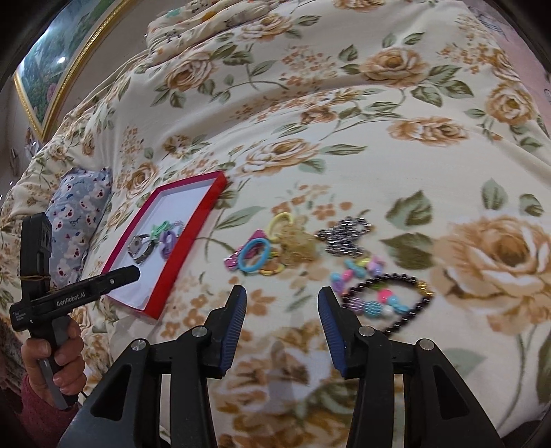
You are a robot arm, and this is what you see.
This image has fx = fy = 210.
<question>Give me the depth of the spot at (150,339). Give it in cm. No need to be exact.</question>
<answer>21 centimeters</answer>
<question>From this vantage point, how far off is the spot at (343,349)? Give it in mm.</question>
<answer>71 millimeters</answer>
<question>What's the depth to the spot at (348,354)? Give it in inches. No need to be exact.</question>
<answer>3 inches</answer>
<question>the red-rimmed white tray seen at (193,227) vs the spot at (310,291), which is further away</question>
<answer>The red-rimmed white tray seen at (193,227)</answer>
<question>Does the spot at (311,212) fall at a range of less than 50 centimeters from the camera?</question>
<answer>Yes</answer>
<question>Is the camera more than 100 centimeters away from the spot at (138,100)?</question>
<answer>No</answer>
